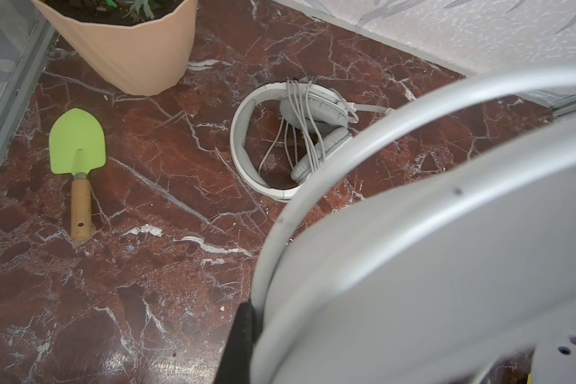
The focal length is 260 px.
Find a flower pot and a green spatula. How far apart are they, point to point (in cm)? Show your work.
Flower pot: pixel (137, 57), depth ≈ 31.5 cm
Green spatula: pixel (75, 136), depth ≈ 39.8 cm
Difference in the image plane ≈ 15.6 cm
Depth difference = 39.8 − 31.5 = 8.3 cm
Distance = √(difference in the image plane² + depth difference²) = √(15.6² + 8.3²) = 17.7 cm
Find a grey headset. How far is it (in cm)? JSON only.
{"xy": [314, 108], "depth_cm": 40.2}
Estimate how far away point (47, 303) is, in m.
0.353
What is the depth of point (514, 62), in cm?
62.4
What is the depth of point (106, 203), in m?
0.395
